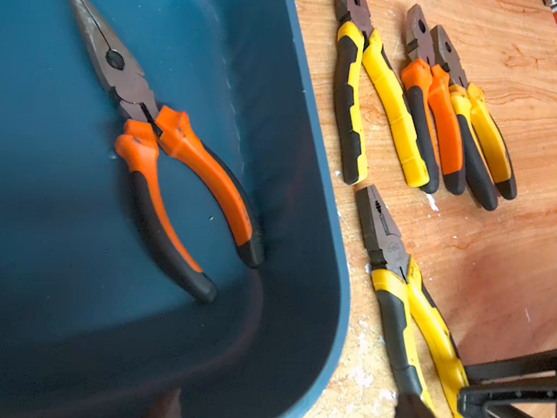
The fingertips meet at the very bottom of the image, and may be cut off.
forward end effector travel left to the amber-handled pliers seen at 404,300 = 4.9 inches
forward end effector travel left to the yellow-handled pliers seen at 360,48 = 9.4 inches
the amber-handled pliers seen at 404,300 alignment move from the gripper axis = 3.2 inches to the right; 2.8 inches down
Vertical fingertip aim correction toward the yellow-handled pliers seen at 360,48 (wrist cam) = Up
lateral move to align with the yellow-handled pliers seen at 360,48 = 2.5 inches to the right
